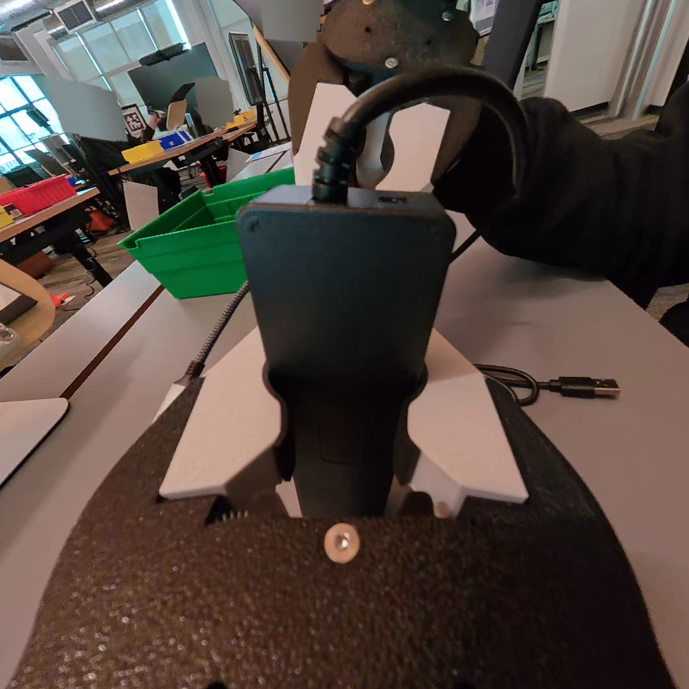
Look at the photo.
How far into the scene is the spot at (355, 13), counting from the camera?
Looks like 14.2 cm.
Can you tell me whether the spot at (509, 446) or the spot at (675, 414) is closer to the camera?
That's the spot at (509, 446).
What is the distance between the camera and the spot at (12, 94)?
Around 480.4 cm.
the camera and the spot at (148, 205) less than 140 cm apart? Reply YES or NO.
NO
